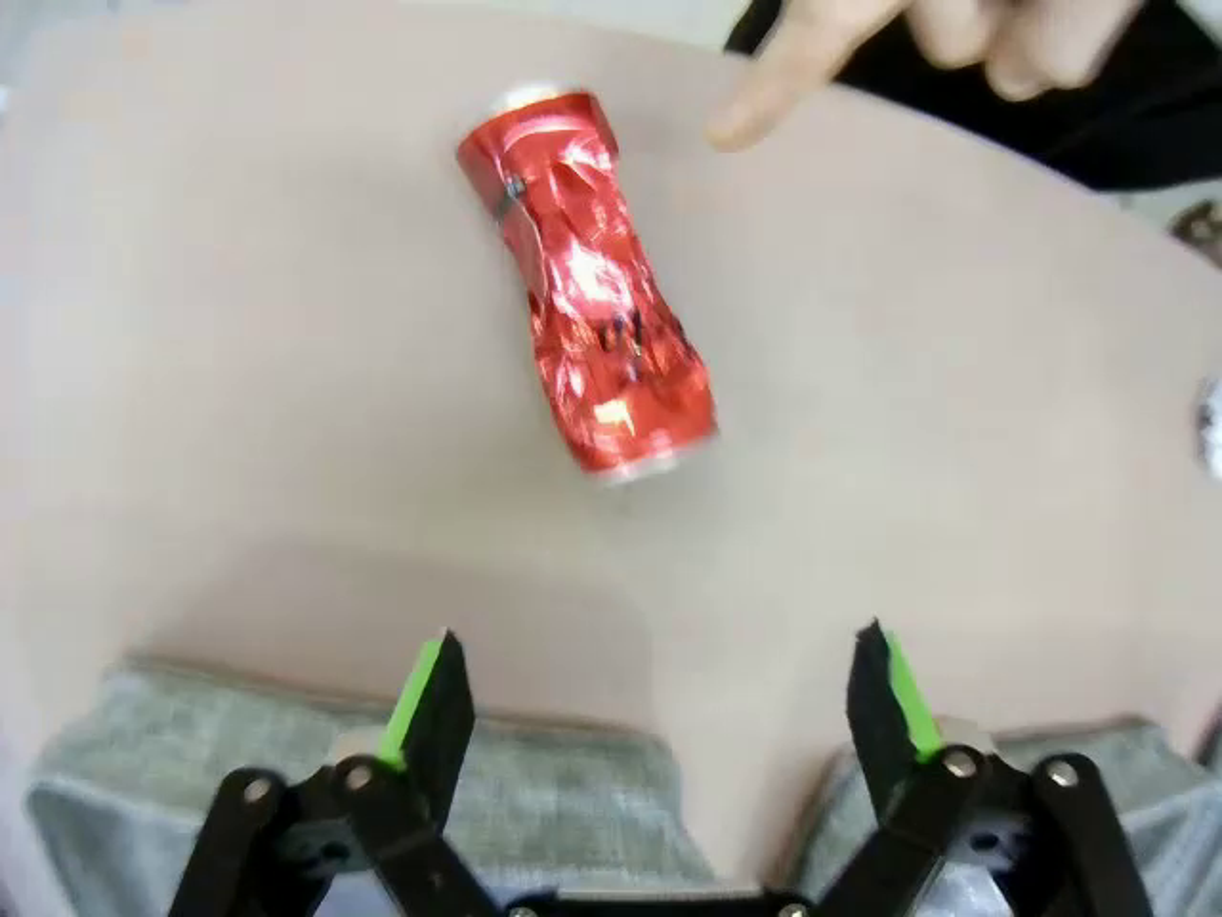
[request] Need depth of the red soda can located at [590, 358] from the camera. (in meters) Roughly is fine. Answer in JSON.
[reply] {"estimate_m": 0.21}
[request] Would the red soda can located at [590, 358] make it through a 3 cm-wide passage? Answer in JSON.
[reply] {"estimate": false}
